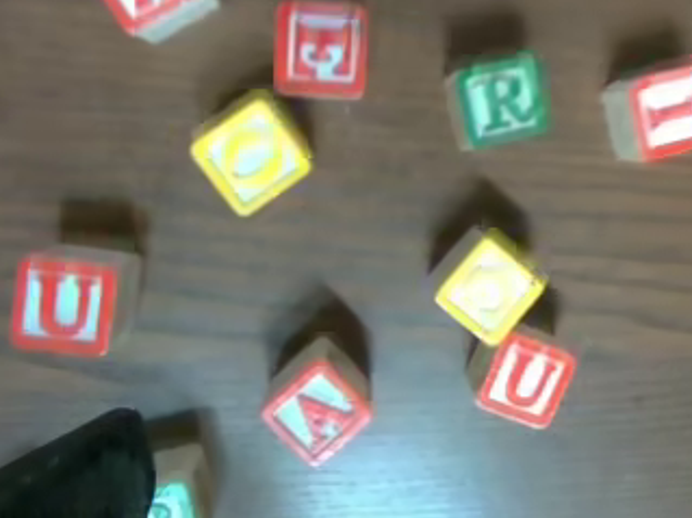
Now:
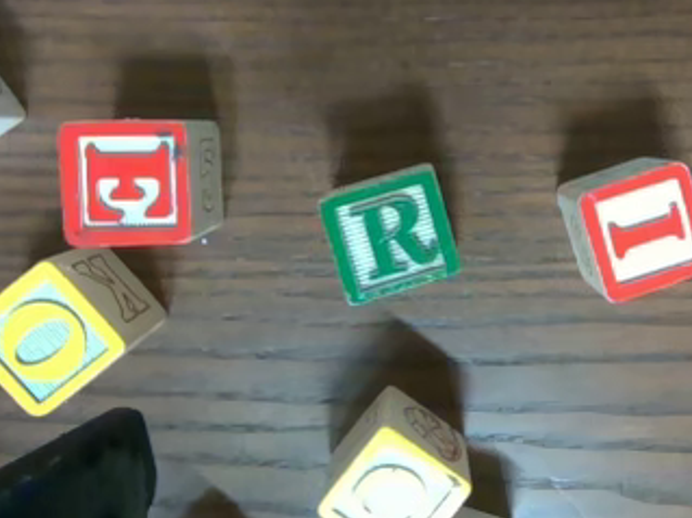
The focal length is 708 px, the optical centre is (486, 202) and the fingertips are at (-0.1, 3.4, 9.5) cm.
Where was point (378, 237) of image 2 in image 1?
[493, 102]
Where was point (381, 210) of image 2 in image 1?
[496, 84]
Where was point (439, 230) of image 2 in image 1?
[534, 101]
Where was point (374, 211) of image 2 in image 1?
[491, 84]
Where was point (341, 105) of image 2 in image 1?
[455, 12]
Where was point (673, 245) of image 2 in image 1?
[689, 124]
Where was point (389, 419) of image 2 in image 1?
[488, 233]
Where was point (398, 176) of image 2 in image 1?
[507, 61]
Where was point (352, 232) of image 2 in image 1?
[475, 98]
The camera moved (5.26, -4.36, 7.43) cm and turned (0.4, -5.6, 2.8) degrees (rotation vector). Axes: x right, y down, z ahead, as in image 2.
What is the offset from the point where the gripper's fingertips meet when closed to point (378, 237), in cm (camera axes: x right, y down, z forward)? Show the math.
In image 1: (493, 102)
Lens distortion: small
Without the rotation = (493, 102) rotated by (-0.4, 5.6, -2.8) degrees = (558, 105)
Shift in x = 558 - 378 = 180 px
Pixels from centre = 558 - 486 = 72 px
Depth = (focal length * move right - pixels from centre * move ahead) / shift = (708 * 5.26 - 72 * 7.43) / 180 = (3724.08 - 534.96) / 180 = 3189.12 / 180 = 17.7 cm
Right of the camera = (x - centre x) * depth / focal length = (378 - 486) * 17.7 / 708 = -2.7 cm
Down from the camera = (y - centre y) * depth / focal length = (237 - 202) * 17.7 / 708 = 0.9 cm
From the fingertips = (right, down, depth) - fingertips = (-2.7, 0.9, 17.7) - (-0.1, 3.4, 9.5) = (-2.6, -2.5, 8.2) cm
Between the fingers? no
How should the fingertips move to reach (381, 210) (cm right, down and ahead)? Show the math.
In image 1: (496, 84)
Lens distortion: small
Without the rotation = (496, 84) rotated by (-0.4, 5.6, -2.8) degrees = (560, 86)
Shift in x = 560 - 381 = 179 px
Pixels from centre = 560 - 486 = 74 px
Depth = (focal length * move right - pixels from centre * move ahead) / shift = (708 * 5.26 - 74 * 7.43) / 179 = (3724.08 - 549.82) / 179 = 3174.26 / 179 = 17.7 cm
Right of the camera = (x - centre x) * depth / focal length = (381 - 486) * 17.7 / 708 = -2.6 cm
Down from the camera = (y - centre y) * depth / focal length = (210 - 202) * 17.7 / 708 = 0.2 cm
From the fingertips = (right, down, depth) - fingertips = (-2.6, 0.2, 17.7) - (-0.1, 3.4, 9.5) = (-2.5, -3.2, 8.2) cm
Between the fingers? no
